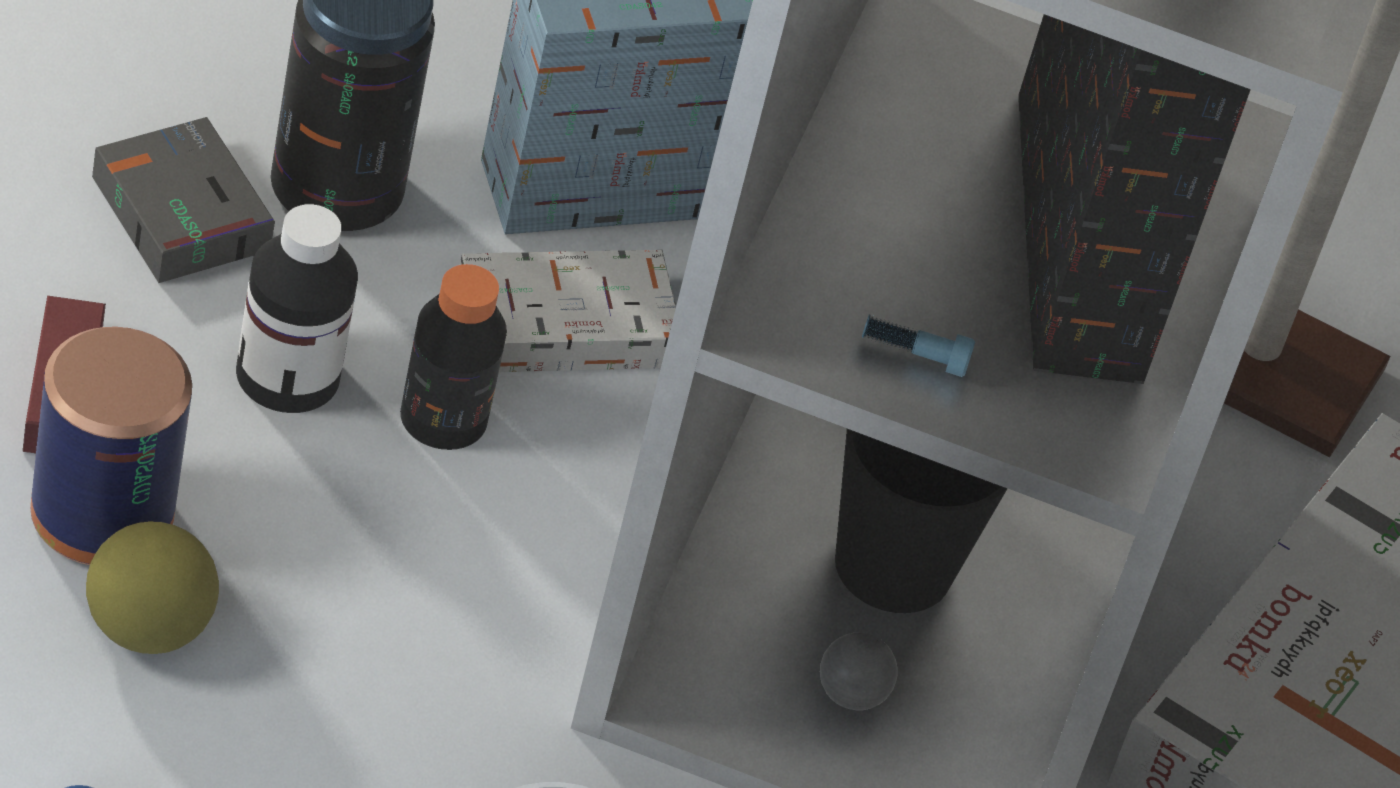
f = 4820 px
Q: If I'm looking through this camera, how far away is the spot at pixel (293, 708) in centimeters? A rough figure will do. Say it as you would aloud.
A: two hundred forty-three centimetres
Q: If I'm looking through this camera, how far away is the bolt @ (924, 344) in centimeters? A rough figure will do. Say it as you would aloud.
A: two hundred twenty-four centimetres
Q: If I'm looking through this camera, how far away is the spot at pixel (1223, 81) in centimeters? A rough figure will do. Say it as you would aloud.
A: two hundred twelve centimetres
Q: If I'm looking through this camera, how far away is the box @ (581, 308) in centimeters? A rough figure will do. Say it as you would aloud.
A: two hundred sixty-two centimetres
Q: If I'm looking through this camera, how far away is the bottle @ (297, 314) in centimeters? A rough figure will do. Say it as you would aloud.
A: two hundred fifty-one centimetres
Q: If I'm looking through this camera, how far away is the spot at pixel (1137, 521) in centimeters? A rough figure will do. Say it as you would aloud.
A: two hundred twenty-two centimetres
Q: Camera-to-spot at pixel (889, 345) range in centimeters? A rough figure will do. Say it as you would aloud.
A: two hundred twenty-six centimetres
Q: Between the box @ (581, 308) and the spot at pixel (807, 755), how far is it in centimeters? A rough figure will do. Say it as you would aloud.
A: thirty-one centimetres
